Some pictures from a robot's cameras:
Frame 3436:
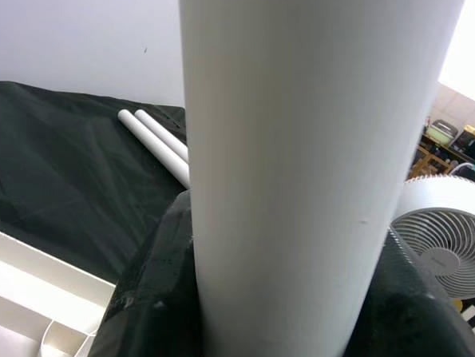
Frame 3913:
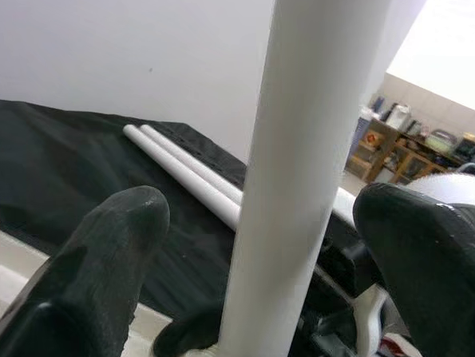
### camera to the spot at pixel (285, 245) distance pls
around 0.100 m

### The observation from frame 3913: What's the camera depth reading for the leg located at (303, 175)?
around 0.093 m

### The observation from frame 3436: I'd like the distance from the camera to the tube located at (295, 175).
around 0.052 m

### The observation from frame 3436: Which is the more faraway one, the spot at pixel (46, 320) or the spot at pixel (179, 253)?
the spot at pixel (46, 320)

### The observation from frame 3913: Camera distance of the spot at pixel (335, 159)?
around 0.093 m

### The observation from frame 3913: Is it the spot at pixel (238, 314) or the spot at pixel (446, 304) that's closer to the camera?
the spot at pixel (446, 304)

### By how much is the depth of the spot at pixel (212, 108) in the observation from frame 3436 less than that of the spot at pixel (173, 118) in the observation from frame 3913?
0.826 m

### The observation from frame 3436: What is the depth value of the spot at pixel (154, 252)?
around 0.063 m

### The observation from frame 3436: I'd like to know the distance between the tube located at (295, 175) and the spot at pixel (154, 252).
around 0.032 m

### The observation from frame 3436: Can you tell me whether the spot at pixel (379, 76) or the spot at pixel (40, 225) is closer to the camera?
the spot at pixel (379, 76)

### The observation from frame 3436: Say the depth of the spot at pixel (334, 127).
around 0.049 m

